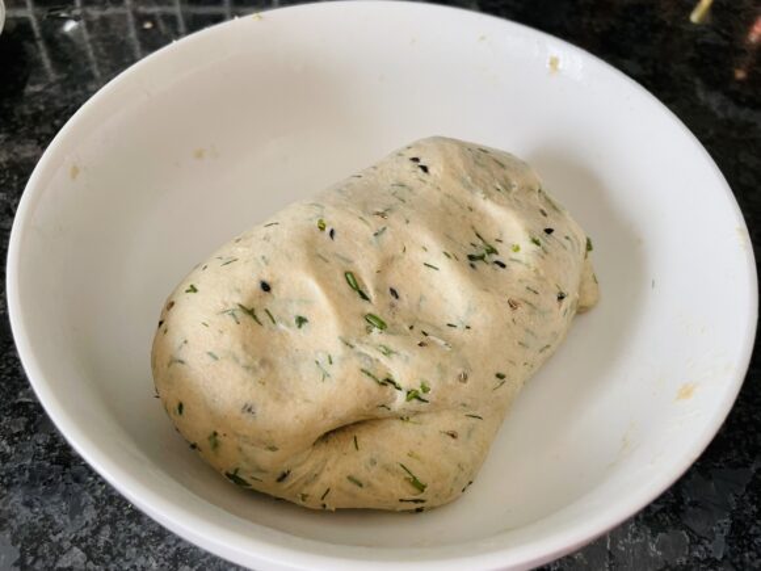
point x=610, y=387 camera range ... 463 millimeters
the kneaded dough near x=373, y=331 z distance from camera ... 417 millimeters
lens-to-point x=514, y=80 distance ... 533 millimeters
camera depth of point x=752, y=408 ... 485 millimeters
